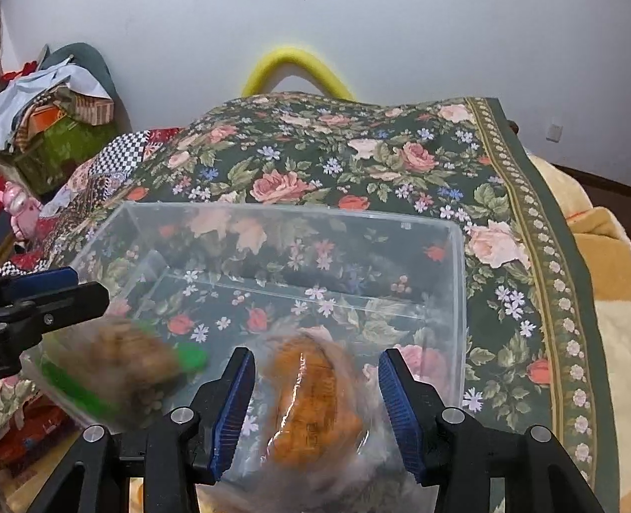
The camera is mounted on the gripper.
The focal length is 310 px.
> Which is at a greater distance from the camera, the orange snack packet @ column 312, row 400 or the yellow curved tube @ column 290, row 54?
yellow curved tube
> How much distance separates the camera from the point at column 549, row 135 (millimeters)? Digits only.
1096
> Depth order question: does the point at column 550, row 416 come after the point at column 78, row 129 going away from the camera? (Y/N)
N
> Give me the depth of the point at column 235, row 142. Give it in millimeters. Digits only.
350
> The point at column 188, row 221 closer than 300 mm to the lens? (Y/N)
Y
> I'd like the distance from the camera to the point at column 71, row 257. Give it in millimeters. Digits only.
275
